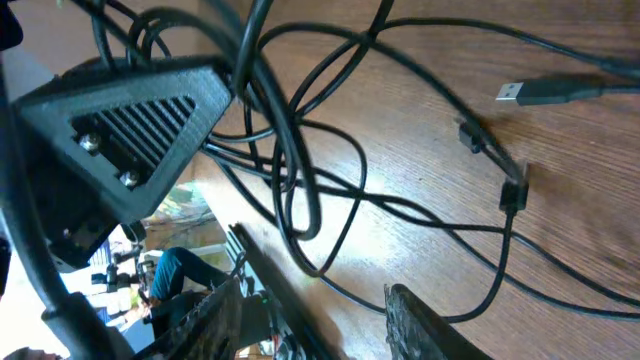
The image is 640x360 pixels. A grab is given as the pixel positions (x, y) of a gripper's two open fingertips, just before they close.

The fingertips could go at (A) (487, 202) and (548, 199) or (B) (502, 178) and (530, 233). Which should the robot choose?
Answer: A

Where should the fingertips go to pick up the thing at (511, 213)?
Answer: [[486, 203], [549, 206]]

